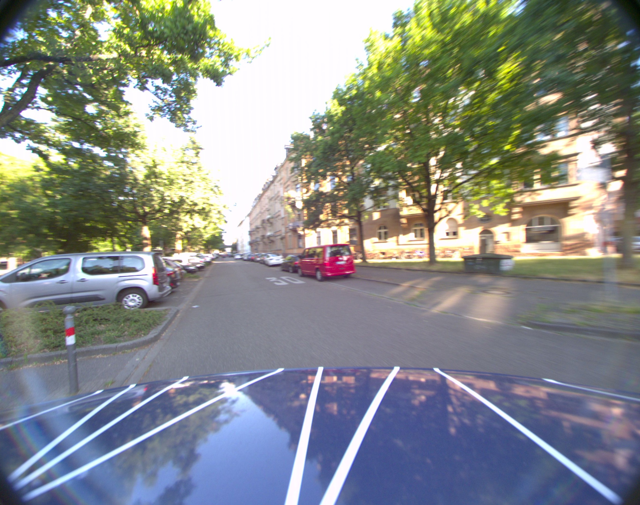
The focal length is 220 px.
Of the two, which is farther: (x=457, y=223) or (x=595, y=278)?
(x=457, y=223)

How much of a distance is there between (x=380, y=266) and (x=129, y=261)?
13911mm

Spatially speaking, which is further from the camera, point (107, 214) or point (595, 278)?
point (107, 214)

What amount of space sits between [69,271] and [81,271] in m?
0.25

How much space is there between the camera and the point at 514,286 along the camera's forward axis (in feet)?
25.1

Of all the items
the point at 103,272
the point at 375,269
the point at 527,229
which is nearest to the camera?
the point at 103,272

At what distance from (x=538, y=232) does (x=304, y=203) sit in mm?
24889

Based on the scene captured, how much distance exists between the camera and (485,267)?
9.46 meters

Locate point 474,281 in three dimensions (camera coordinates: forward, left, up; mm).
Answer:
(9082, -6190, -1068)

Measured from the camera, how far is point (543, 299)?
602cm

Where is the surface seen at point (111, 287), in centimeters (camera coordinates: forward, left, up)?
(631, 588, -90)

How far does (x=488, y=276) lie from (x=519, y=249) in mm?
14617

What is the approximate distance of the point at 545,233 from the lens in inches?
902

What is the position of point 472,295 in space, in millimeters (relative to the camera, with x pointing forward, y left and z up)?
(6887, -4623, -1240)

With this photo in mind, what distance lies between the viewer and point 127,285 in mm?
6469

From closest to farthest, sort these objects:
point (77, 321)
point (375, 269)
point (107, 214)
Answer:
1. point (77, 321)
2. point (375, 269)
3. point (107, 214)

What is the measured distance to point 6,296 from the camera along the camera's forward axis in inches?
216

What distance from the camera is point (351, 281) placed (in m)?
11.7

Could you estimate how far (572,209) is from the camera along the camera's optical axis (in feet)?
57.7

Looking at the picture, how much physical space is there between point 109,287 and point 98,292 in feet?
0.84

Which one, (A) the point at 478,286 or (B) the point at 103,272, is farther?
(A) the point at 478,286

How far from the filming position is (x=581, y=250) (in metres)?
17.7

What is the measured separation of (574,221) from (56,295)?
29.8 meters
